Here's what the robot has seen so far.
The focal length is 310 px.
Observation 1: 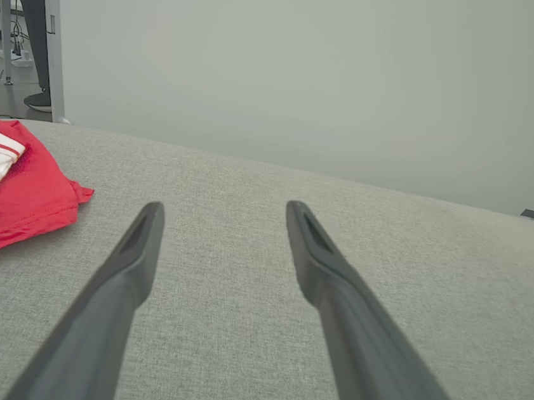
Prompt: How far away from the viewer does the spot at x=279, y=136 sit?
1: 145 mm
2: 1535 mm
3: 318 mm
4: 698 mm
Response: 4: 698 mm

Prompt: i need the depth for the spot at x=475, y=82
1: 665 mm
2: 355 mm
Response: 1: 665 mm

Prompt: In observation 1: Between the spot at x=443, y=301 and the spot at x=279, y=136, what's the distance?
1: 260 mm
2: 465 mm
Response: 2: 465 mm

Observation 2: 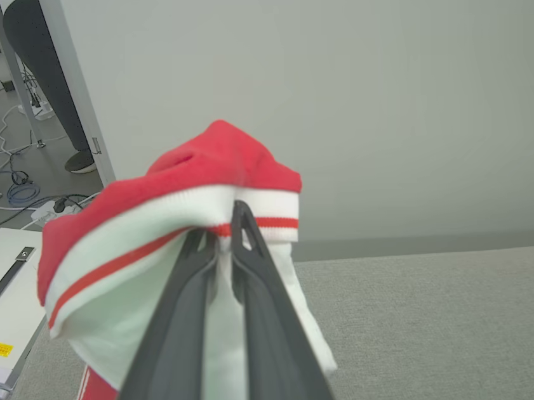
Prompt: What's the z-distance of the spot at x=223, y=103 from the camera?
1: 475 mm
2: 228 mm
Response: 1: 475 mm

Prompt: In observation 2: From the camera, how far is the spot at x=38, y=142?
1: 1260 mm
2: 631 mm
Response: 1: 1260 mm

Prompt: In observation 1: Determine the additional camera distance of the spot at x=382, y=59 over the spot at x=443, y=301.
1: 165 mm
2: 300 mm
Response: 2: 300 mm

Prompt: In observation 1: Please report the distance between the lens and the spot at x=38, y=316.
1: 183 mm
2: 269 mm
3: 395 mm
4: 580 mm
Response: 1: 183 mm

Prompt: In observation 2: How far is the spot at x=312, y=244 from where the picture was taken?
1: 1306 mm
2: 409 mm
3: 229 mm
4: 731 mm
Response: 4: 731 mm

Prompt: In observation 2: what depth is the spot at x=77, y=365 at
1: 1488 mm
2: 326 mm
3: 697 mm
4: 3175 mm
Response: 2: 326 mm

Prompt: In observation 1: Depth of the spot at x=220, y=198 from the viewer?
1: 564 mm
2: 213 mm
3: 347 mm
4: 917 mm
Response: 3: 347 mm

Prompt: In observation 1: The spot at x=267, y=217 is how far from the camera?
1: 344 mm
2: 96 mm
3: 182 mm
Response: 1: 344 mm

